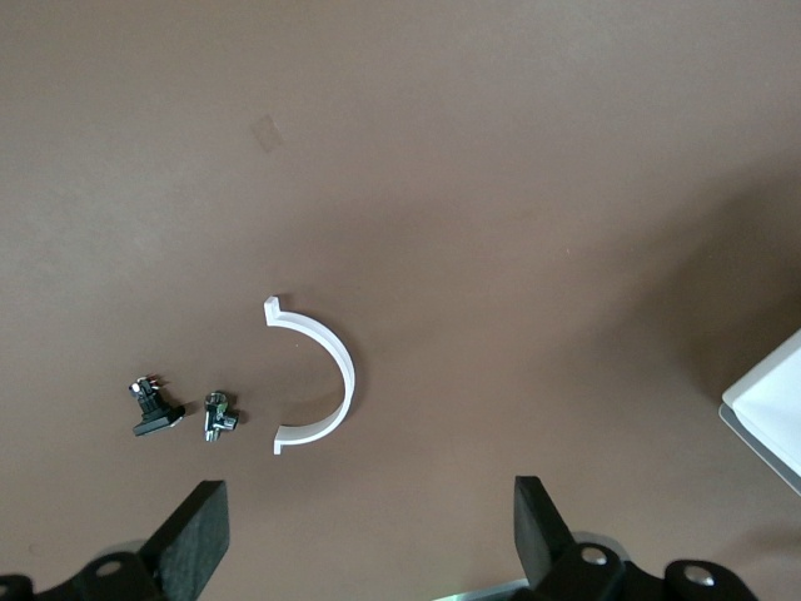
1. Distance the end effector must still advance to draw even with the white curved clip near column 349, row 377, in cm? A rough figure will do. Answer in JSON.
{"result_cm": 37}
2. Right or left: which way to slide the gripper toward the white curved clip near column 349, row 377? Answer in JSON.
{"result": "left"}
